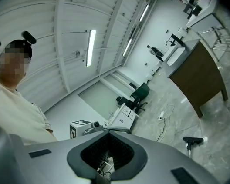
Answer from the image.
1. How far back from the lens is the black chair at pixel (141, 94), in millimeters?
Seen from the camera, the black chair at pixel (141, 94) lies at a depth of 3230 millimeters.
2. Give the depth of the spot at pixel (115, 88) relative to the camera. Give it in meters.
The depth of the spot at pixel (115, 88) is 3.510 meters.
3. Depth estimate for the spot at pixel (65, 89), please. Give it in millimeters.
The camera is separated from the spot at pixel (65, 89) by 2188 millimeters.
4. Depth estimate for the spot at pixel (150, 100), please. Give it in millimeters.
The spot at pixel (150, 100) lies at roughly 2500 millimeters from the camera.
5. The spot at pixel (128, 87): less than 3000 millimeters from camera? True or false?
false
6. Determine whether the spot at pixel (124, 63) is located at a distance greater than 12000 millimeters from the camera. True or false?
false
